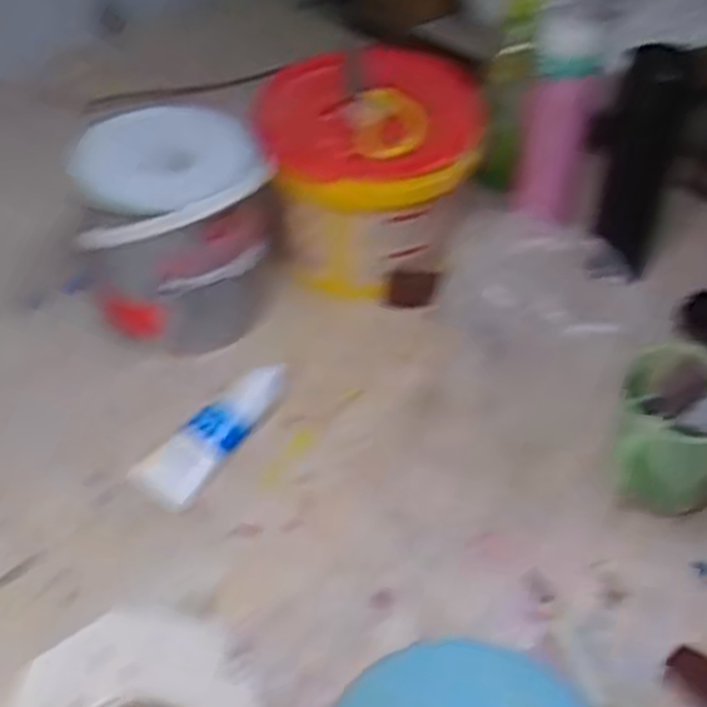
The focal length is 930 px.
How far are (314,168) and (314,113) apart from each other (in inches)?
3.09

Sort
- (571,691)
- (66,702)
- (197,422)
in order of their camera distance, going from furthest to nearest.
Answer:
(197,422) > (571,691) > (66,702)

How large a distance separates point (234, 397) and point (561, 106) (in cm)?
53.3

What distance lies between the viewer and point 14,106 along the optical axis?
111.7 centimetres

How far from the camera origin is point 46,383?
85.9 centimetres

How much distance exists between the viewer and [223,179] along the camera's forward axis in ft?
2.514

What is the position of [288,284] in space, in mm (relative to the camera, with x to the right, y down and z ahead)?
(-63, -66, 901)

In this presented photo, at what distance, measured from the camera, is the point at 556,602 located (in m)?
0.682

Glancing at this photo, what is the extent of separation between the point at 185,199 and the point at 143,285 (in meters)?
0.094

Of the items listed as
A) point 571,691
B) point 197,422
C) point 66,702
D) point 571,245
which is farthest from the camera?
point 197,422

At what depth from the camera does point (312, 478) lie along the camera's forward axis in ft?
2.519

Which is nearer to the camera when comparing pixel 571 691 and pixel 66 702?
pixel 66 702

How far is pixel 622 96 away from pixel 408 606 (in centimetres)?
67.5

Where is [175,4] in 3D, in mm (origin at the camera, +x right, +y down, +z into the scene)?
(-311, -611, 1631)

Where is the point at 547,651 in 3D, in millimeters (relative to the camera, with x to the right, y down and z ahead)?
(137, 210, 658)

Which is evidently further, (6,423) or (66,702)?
(6,423)

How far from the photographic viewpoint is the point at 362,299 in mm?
914

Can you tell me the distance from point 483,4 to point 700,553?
79.7 centimetres

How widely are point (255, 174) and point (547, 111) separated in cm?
44.6

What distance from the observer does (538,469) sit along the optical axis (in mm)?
780

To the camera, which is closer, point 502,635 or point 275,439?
point 502,635

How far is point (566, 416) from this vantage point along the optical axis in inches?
31.86

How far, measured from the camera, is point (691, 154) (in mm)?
1162
